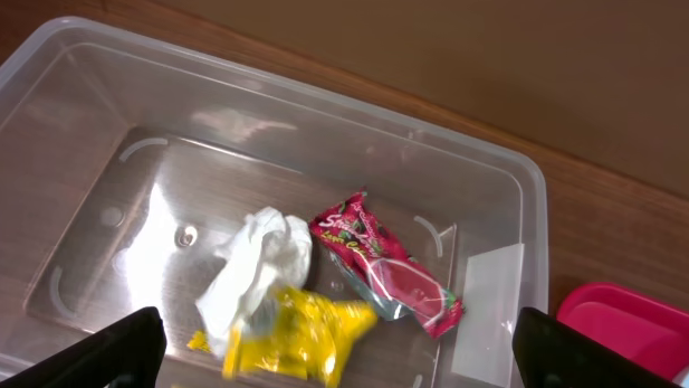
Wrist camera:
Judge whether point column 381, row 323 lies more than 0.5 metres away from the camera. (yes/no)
No.
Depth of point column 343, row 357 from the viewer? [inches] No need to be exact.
9
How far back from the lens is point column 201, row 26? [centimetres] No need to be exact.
35
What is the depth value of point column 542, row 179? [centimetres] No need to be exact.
22
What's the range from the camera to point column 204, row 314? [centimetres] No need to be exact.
22
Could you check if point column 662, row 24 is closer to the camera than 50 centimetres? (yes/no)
Yes.
